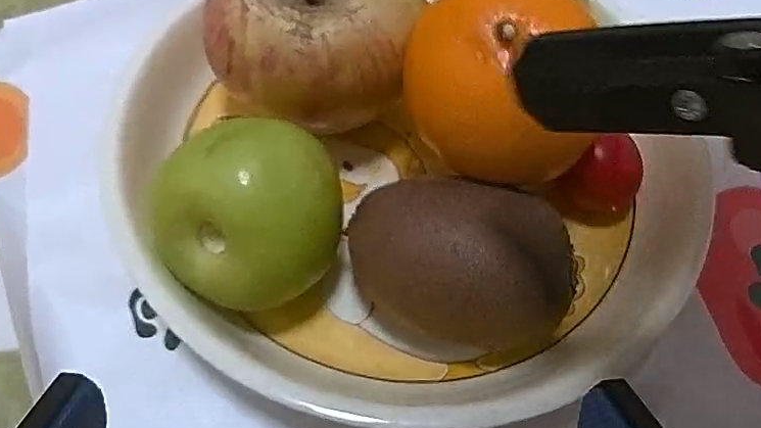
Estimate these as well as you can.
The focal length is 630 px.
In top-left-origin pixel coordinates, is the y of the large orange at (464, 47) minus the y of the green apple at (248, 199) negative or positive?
Negative.
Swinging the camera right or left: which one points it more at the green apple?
Left.
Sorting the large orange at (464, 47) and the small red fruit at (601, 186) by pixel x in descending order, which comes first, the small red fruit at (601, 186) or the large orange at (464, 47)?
The small red fruit.
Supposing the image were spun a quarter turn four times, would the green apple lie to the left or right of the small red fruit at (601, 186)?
Left.
